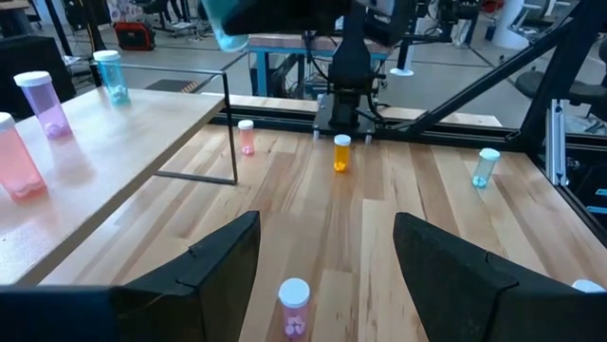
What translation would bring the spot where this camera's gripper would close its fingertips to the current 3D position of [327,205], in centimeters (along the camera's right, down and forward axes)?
(2.3, 2.9, 35.2)

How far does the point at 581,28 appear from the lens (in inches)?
18.36

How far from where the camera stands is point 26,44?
2.523 meters

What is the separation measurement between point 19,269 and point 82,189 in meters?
0.079

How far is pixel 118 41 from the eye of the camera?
4.145 m

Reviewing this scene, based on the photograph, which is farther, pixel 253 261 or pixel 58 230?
pixel 58 230

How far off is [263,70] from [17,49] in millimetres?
2270

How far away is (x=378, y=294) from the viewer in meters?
0.339

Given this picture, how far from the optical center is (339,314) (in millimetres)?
318

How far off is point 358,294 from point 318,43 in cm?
138.5

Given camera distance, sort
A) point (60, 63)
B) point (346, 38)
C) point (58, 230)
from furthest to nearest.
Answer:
point (60, 63)
point (346, 38)
point (58, 230)

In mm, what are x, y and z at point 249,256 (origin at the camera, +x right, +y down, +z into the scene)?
(-16, 24, 88)

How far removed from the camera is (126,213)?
0.442 meters

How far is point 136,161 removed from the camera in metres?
0.284

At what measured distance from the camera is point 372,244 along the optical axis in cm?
39.8

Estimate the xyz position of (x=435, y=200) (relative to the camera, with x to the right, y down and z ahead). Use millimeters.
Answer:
(201, 42, 472)

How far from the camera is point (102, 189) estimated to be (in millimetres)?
247

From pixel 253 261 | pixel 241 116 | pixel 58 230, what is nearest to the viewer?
pixel 253 261

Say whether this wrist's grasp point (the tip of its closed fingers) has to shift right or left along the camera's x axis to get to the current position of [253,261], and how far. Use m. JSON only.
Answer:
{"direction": "left", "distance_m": 0.026}

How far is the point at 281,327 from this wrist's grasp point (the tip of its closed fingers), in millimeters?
241

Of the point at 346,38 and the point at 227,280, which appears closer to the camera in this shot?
the point at 227,280

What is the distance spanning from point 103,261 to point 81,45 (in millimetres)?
4177

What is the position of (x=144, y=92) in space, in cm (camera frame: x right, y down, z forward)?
(-22.7, -11.4, 43.0)

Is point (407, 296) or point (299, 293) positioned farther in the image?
point (407, 296)

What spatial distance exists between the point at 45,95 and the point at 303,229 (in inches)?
12.62

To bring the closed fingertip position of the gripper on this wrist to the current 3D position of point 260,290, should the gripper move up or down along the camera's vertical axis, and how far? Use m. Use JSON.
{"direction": "down", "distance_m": 0.111}

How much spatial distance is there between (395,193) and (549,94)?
0.332 metres
